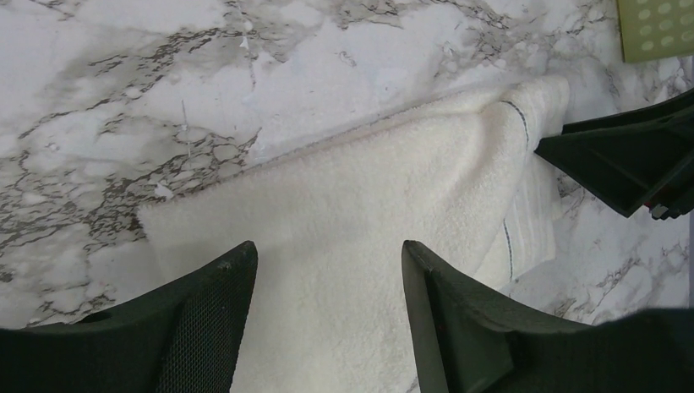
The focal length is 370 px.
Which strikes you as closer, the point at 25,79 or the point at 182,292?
the point at 182,292

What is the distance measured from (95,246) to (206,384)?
0.108 metres

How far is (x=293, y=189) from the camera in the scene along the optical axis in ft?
0.640

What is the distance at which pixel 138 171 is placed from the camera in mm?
170

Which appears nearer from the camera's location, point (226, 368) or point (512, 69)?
point (226, 368)

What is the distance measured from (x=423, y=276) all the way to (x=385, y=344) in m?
0.137

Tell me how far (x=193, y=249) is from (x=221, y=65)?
0.094m

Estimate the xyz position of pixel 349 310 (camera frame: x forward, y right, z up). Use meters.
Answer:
(0.214, 0.002, -0.067)

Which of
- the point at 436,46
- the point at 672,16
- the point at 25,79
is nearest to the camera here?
the point at 25,79

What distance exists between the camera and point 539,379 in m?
0.052

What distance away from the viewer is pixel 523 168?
271 mm

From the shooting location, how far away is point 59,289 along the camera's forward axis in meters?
0.157

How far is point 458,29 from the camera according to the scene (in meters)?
0.266

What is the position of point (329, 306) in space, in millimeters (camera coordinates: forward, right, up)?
(208, -10, -63)

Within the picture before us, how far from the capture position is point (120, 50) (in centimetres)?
16.3

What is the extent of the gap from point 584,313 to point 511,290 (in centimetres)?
13.3

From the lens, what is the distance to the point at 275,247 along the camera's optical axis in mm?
193

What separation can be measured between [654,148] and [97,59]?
12.80 inches

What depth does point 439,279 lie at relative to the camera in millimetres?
100

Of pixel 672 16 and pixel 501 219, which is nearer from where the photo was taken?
pixel 501 219

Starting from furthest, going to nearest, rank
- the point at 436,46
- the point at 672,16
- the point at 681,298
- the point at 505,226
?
the point at 681,298 → the point at 672,16 → the point at 505,226 → the point at 436,46

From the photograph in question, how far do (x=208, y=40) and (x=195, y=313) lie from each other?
14.6cm

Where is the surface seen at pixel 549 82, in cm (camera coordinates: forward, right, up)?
(29.6, 16.4, 9.2)
